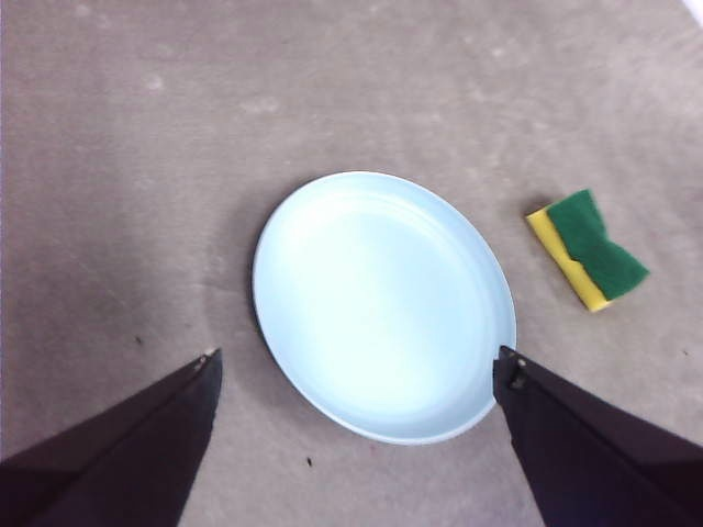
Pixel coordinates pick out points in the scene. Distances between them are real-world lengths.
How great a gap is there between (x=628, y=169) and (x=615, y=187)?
0.045 meters

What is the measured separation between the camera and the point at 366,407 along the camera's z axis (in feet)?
1.052

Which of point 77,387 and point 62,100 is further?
point 62,100

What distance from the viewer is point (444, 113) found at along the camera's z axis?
49.1 cm

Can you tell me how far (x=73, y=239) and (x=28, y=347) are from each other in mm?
69

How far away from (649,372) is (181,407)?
1.509ft

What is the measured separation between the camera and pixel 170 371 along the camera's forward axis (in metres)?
0.295

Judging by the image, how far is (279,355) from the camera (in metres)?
0.308

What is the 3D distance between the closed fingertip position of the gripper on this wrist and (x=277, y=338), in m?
0.201

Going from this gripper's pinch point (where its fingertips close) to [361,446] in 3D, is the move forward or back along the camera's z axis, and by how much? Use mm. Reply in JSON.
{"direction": "forward", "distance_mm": 199}

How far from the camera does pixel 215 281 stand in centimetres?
32.9

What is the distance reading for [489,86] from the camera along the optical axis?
1.769ft

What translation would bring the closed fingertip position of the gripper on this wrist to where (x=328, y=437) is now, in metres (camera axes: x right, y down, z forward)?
(-0.020, 0.080, 0.192)

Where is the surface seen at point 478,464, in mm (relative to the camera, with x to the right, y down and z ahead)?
(82, 140, 348)

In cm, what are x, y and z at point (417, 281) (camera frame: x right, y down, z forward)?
(4.5, 1.4, 38.6)

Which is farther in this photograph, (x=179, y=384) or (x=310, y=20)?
(x=310, y=20)

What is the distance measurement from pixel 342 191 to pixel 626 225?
329mm

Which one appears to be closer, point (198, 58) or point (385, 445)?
point (385, 445)

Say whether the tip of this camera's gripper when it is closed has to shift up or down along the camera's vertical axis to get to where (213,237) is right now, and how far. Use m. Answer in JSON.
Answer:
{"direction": "up", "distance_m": 0.048}

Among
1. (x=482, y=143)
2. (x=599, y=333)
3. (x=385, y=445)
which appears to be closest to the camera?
(x=385, y=445)

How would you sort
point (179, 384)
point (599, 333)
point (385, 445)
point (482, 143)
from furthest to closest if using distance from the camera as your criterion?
point (482, 143) → point (599, 333) → point (385, 445) → point (179, 384)

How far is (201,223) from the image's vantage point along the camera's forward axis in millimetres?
342

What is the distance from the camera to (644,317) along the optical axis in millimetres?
479

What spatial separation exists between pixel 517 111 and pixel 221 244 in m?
0.365

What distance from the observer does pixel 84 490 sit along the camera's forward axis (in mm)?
77

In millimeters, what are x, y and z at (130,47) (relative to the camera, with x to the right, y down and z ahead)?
(-174, -164, 381)

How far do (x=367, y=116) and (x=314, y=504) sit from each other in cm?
31.5
